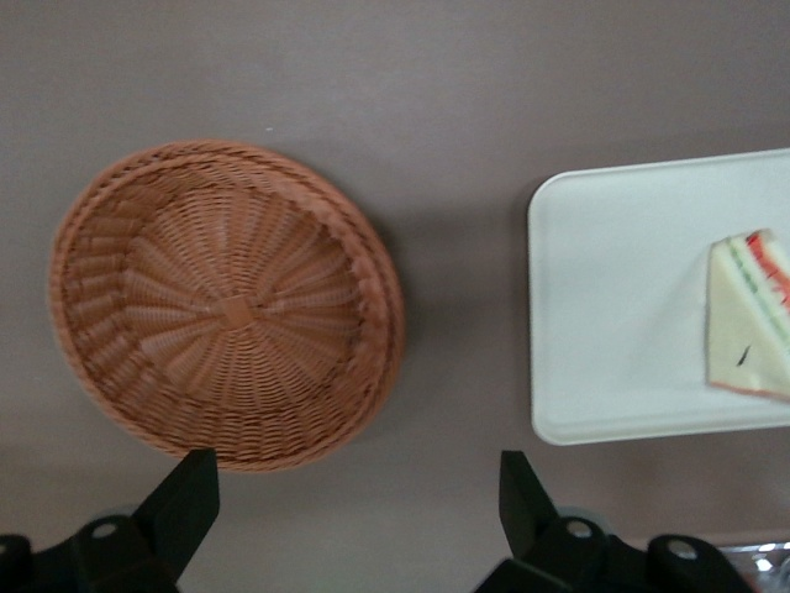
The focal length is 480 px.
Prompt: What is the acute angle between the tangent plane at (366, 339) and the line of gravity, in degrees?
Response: ~37 deg

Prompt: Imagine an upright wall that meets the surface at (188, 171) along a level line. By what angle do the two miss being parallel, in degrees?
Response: ~25 deg

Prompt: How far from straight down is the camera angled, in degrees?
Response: ~18 deg

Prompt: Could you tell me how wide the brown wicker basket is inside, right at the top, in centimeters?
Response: ~27cm

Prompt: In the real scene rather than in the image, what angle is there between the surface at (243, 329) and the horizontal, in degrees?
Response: ~2 deg

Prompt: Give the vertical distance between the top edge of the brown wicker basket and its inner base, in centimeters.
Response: ~5cm

